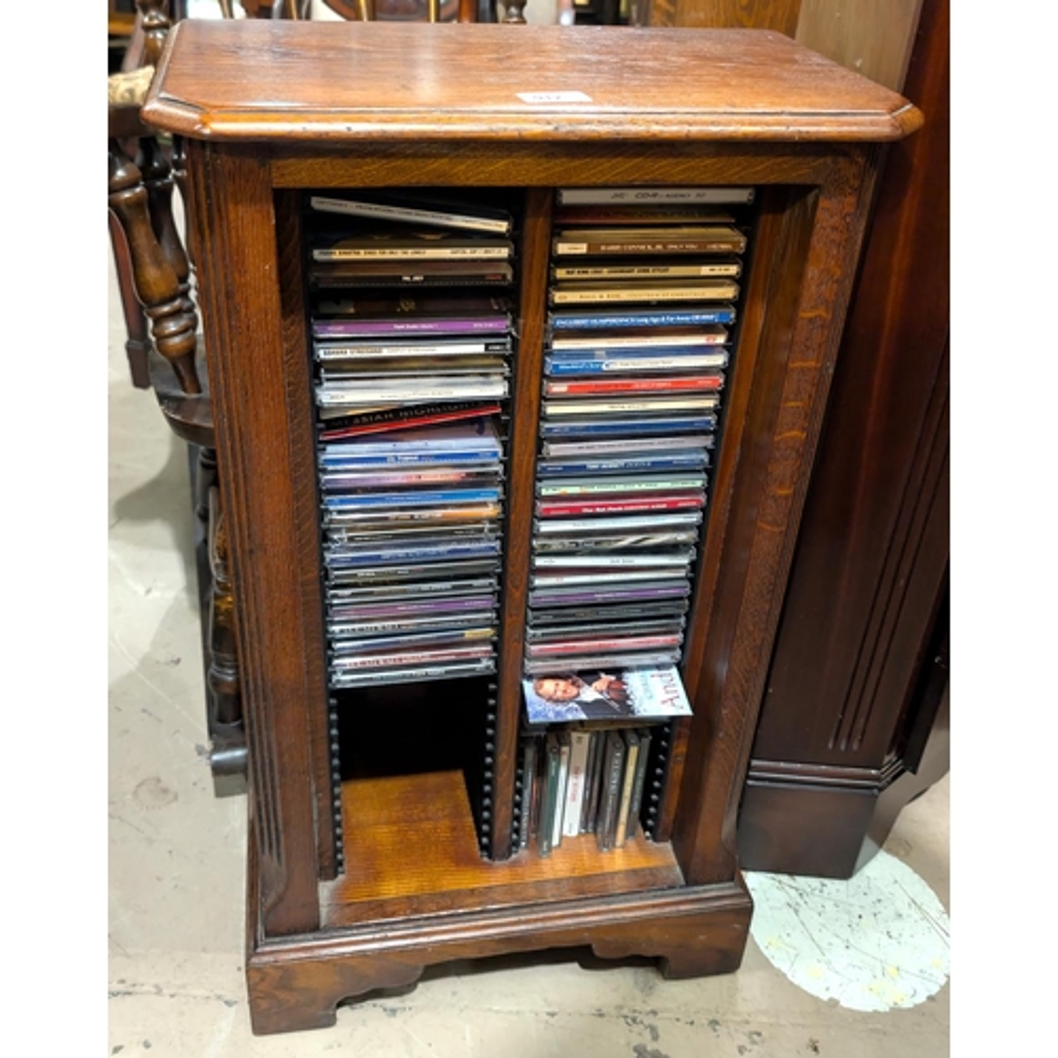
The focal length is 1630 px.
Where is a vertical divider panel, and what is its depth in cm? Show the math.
Position in the image: (517, 506)
Opposite edges: (498, 855), (536, 189)
Size in pixels = sqrt((536 - 498)^2 + (855 - 189)^2) = 667 px
Real size ≈ 46.0 cm
Depth = focal length * real size / size in pixels = 1630 * 46.0 / 667 = 112.4 cm
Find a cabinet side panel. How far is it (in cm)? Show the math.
Position in the image: (265, 517)
Opposite edges: (233, 149), (297, 929)
Size in pixels = sqrt((297 - 233)^2 + (929 - 149)^2) = 783 px
Real size ≈ 51.6 cm
Depth = focal length * real size / size in pixels = 1630 * 51.6 / 783 = 107.4 cm
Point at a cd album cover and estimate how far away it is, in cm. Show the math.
Position in the image: (606, 695)
Opposite edges: (525, 699), (684, 690)
Size in pixels = sqrt((684 - 525)^2 + (699 - 690)^2) = 159 px
Real size ≈ 12.0 cm
Depth = focal length * real size / size in pixels = 1630 * 12.0 / 159 = 123.0 cm
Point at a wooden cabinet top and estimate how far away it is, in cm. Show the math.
Position in the image: (506, 83)
Opposite edges: (157, 77), (919, 115)
Size in pixels = sqrt((919 - 157)^2 + (115 - 77)^2) = 763 px
Real size ≈ 47.3 cm
Depth = focal length * real size / size in pixels = 1630 * 47.3 / 763 = 101.0 cm
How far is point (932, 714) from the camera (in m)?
1.42
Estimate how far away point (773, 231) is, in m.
1.08
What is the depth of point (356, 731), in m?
1.46
